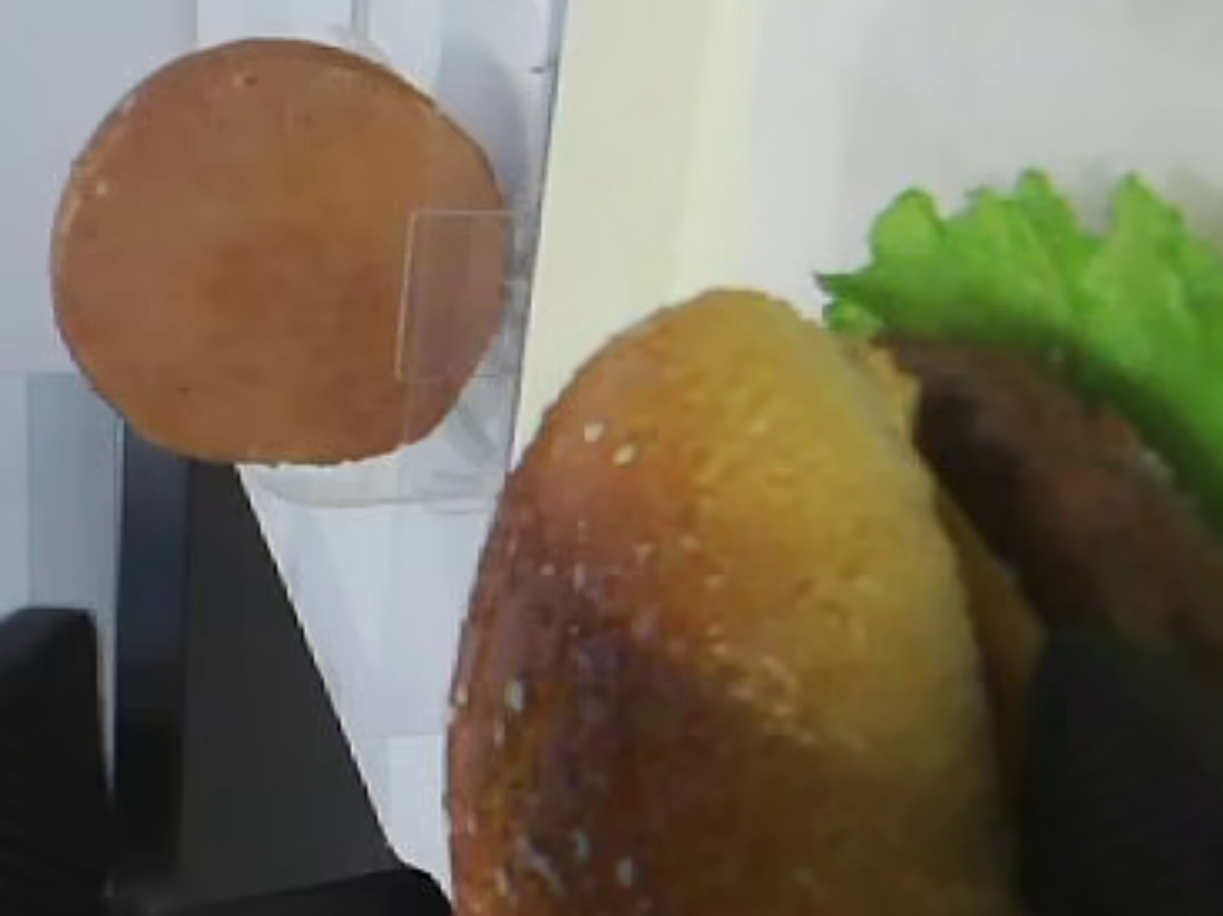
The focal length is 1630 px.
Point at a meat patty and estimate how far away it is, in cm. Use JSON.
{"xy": [1107, 549], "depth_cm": 13.4}
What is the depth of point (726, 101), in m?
0.273
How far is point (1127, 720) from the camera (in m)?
0.103
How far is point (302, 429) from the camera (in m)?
0.357
